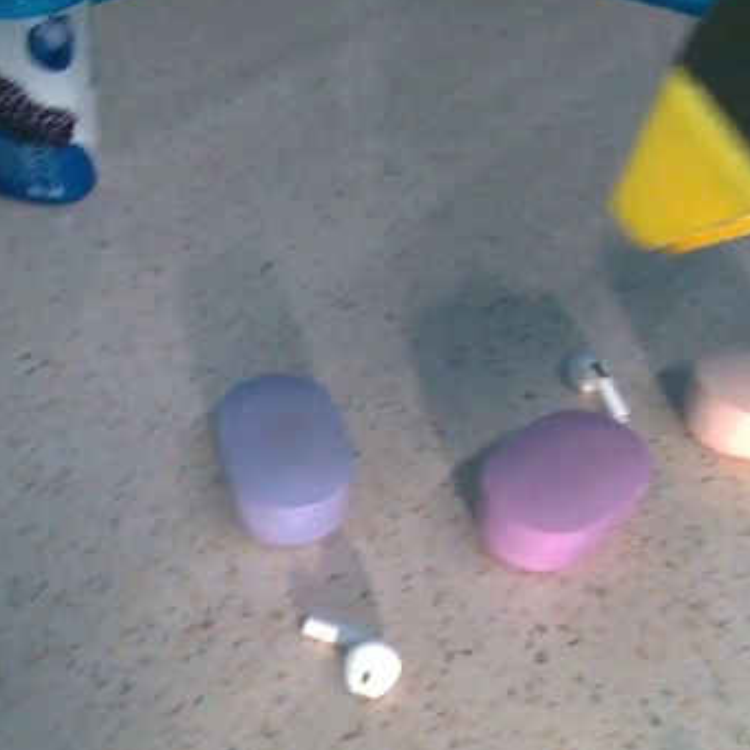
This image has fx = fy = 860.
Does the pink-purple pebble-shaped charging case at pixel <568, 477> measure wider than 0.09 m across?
no

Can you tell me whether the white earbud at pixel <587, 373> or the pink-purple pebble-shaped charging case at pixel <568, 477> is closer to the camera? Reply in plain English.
The pink-purple pebble-shaped charging case is closest.

